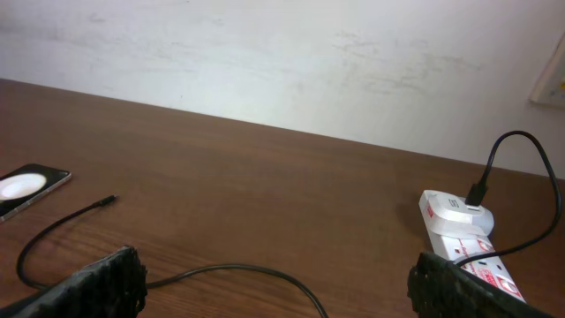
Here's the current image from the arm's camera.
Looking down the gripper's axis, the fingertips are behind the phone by 25.7 centimeters.
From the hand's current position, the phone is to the left.
